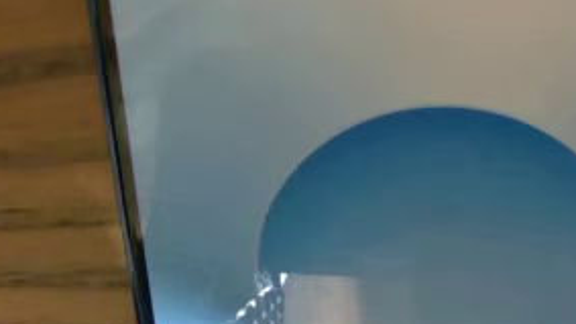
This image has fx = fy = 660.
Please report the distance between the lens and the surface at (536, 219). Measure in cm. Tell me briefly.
Estimated at 7.1 centimetres.
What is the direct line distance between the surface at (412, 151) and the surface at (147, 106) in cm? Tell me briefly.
Around 2.9 centimetres, point to point.
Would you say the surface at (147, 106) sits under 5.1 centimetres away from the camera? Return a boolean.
false
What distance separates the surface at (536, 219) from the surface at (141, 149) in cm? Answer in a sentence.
They're about 4.5 centimetres apart.
